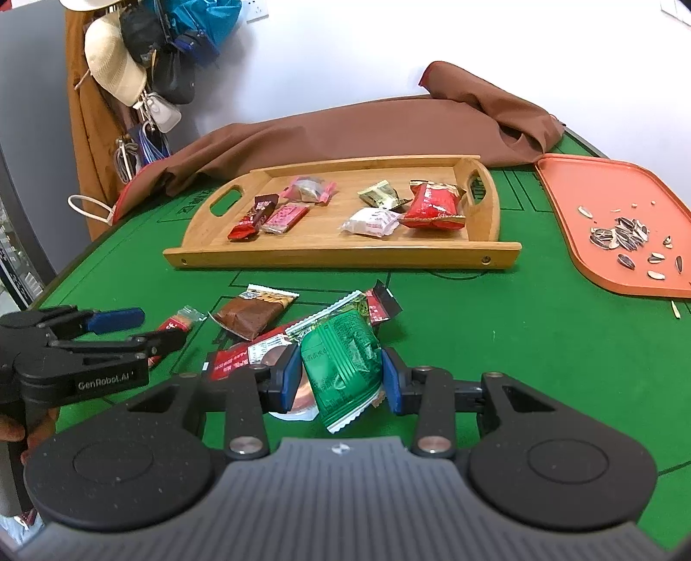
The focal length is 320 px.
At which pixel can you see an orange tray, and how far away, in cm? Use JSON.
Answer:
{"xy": [605, 194], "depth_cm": 33.3}

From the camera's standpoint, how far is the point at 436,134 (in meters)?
0.486

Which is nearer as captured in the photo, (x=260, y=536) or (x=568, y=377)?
(x=260, y=536)

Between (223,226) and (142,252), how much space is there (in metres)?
0.155

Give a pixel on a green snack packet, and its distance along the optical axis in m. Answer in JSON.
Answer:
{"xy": [341, 358], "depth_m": 0.130}

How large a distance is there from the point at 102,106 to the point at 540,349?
4.071ft

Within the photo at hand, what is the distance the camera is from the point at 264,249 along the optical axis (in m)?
0.305

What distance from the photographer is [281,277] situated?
31.0 cm

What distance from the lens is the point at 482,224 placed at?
281 millimetres

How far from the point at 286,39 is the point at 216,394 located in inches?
43.62

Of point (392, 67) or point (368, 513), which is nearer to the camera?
point (368, 513)

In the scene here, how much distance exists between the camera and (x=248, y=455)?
5.4 cm

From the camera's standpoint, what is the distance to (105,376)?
13.6 cm

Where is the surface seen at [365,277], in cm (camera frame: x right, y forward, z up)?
(2.1, 28.9, -0.2)

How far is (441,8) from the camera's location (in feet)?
2.169

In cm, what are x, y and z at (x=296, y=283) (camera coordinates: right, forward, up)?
(-4.2, 29.8, -0.8)

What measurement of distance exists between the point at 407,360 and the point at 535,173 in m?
0.404

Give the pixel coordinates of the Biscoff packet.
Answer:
(179,322)

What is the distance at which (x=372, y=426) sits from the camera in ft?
0.575

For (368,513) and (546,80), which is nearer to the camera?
(368,513)
